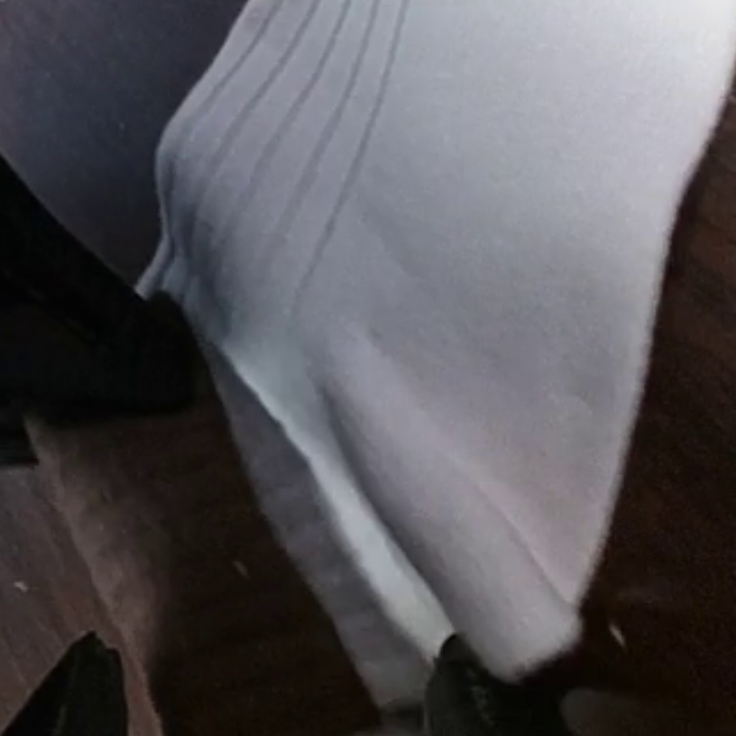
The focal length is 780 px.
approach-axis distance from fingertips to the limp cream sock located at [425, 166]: 3.5 centimeters
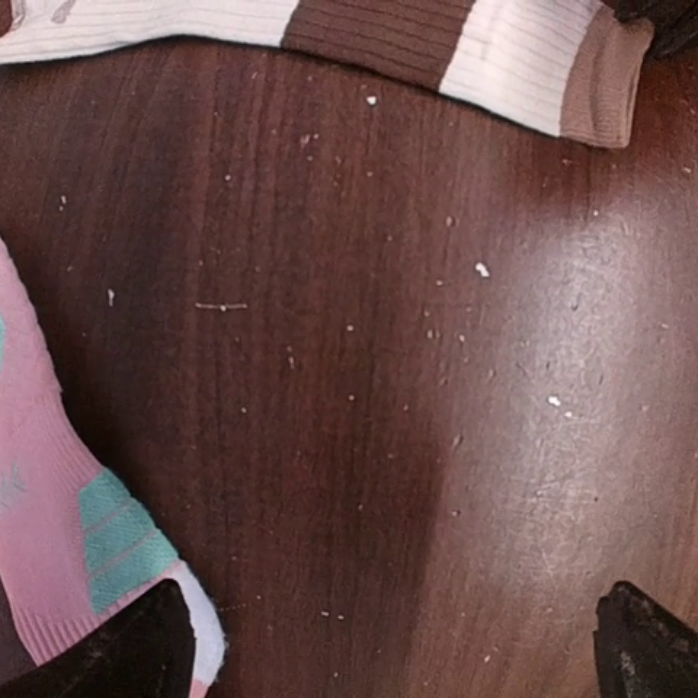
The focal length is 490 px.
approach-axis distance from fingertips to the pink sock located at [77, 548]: 4.1 centimeters
